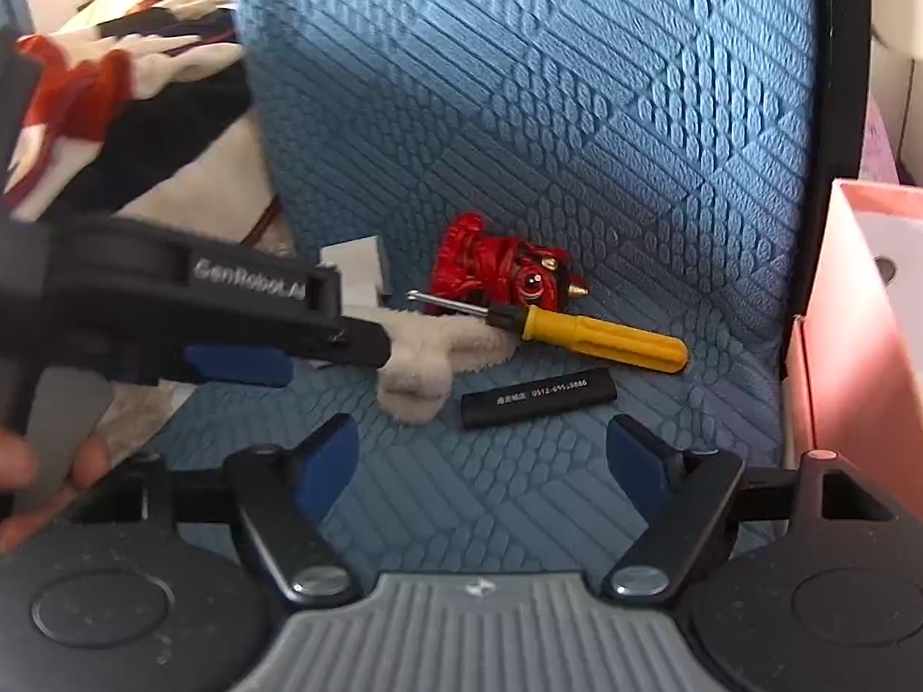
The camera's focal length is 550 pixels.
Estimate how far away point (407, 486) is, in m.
0.255
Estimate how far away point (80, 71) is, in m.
0.267
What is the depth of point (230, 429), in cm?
29.6
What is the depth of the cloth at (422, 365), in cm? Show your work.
Real size ≈ 6.0 cm
Opposite edges: (409, 424), (433, 316)
Apparent size = √((433 − 409)² + (424 − 316)²) = 111 px
Distance from the camera = focal length × real size / apparent size = 550 × 6.0 / 111 = 29.7 cm
